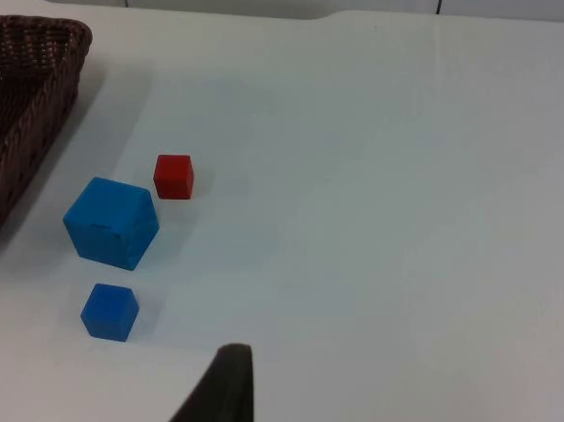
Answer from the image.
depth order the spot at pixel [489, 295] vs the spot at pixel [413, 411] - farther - the spot at pixel [489, 295]
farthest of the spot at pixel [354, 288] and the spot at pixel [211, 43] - the spot at pixel [211, 43]
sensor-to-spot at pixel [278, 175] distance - 22.2 in
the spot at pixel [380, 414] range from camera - 15.9 in
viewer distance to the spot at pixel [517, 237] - 20.2 in
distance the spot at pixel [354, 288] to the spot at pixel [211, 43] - 15.2 in
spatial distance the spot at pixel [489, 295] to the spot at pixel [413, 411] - 4.9 in
